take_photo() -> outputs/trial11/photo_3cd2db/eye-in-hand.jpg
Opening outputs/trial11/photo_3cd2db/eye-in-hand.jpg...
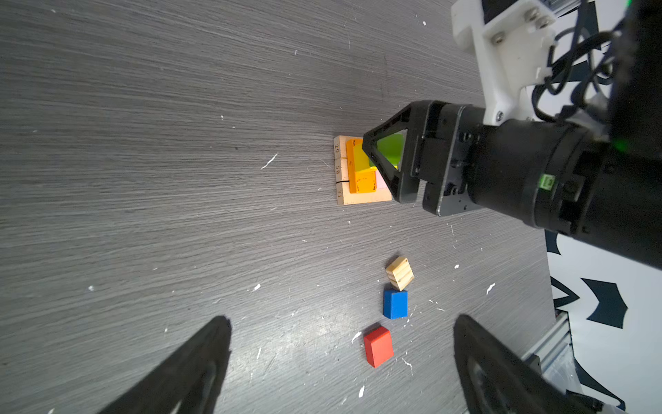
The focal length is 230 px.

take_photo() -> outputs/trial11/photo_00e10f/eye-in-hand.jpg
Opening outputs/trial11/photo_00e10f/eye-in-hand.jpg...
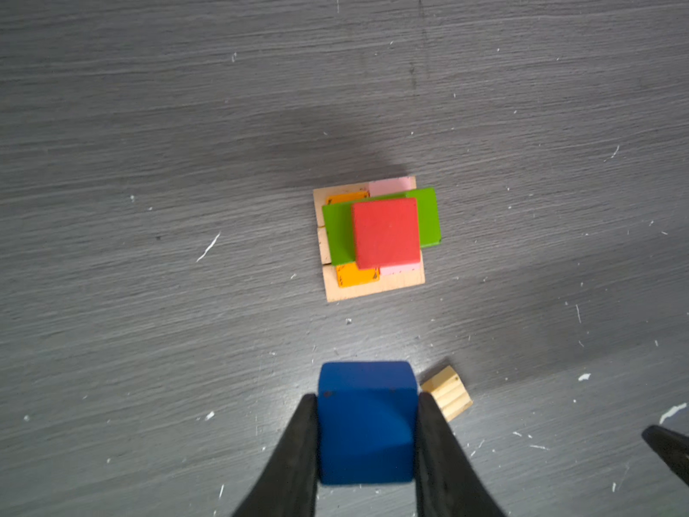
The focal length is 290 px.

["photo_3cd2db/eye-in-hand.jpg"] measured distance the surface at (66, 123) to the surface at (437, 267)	429 millimetres
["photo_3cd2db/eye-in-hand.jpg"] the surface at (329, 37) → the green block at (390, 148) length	177 millimetres
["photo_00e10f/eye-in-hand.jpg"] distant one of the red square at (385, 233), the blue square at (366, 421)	the red square
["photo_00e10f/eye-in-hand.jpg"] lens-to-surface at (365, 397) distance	83 millimetres
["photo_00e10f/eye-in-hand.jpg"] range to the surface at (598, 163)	234 millimetres
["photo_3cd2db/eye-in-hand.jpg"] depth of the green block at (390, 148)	210 millimetres
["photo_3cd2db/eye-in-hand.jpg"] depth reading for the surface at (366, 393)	278 millimetres
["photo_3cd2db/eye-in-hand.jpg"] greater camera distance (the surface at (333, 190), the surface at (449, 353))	the surface at (449, 353)
